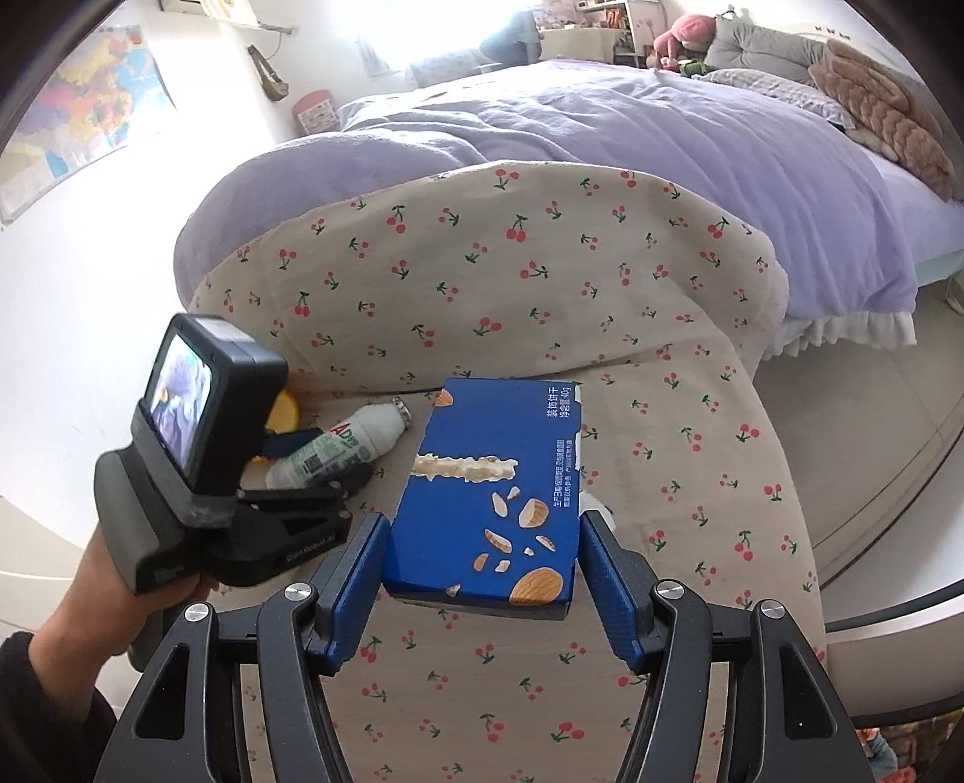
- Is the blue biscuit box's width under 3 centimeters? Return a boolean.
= False
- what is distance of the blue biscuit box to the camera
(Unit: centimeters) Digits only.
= 11.7
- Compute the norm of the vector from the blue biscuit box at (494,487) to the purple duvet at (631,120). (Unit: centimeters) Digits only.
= 34.0
